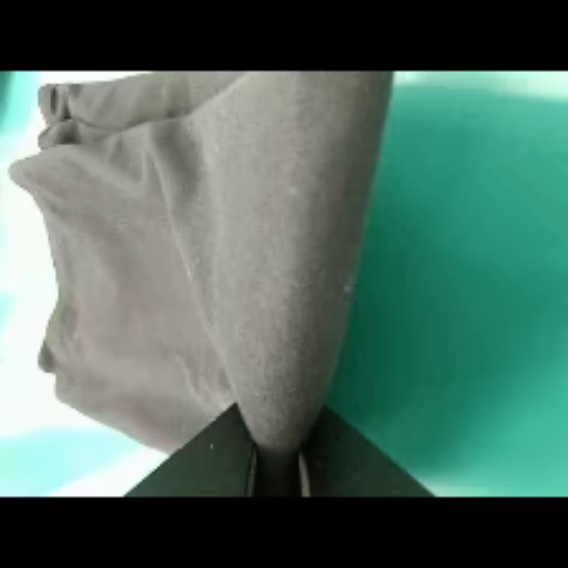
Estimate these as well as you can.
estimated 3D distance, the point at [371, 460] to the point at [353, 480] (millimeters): 10
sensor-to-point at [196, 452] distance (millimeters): 119
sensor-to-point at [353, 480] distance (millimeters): 110
